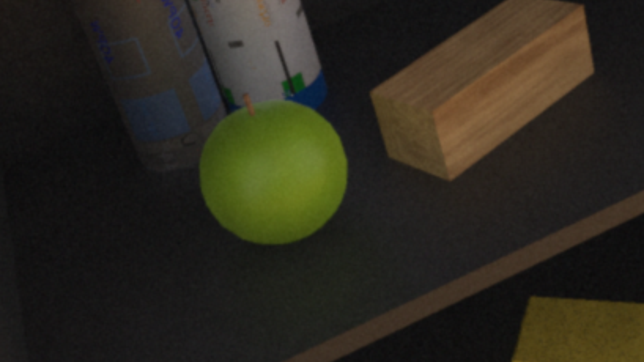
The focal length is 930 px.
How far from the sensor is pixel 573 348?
59.9cm

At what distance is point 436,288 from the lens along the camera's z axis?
1.190 ft

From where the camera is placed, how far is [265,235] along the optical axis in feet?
1.272

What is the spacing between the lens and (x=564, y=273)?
2.340ft

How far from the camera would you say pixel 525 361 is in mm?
600

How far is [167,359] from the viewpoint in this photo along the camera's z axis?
0.368 m

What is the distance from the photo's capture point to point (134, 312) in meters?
0.398
